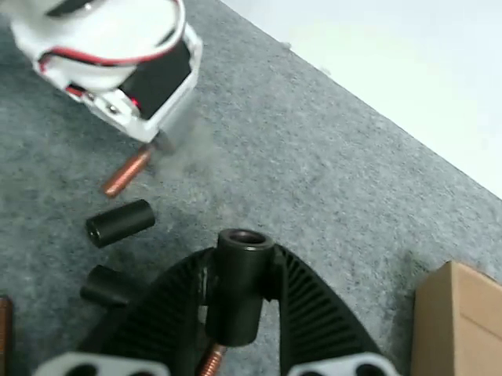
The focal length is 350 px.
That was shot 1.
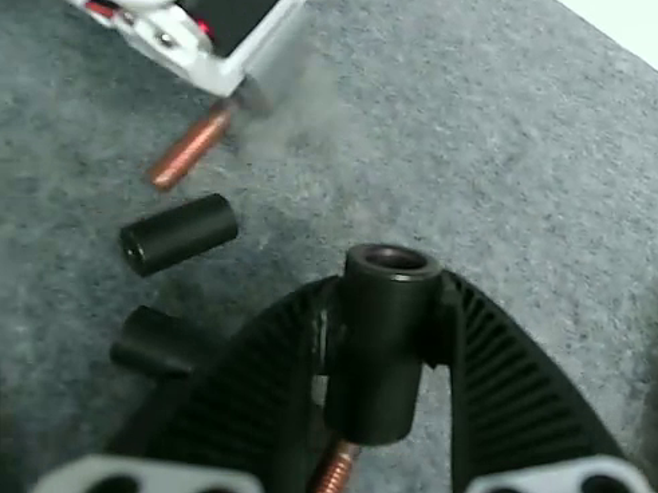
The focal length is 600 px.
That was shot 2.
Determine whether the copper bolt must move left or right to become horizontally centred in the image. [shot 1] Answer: Right
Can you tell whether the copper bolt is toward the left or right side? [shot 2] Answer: Left
